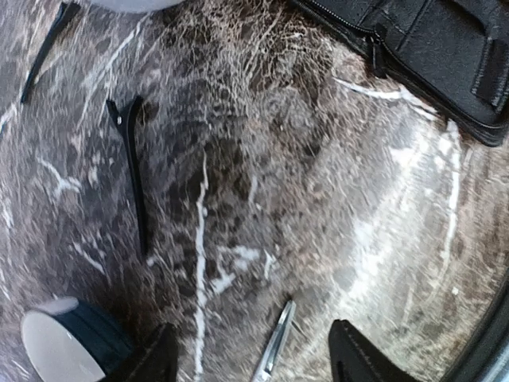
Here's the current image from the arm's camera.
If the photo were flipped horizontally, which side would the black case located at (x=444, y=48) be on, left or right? left
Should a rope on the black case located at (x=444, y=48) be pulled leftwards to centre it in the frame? yes
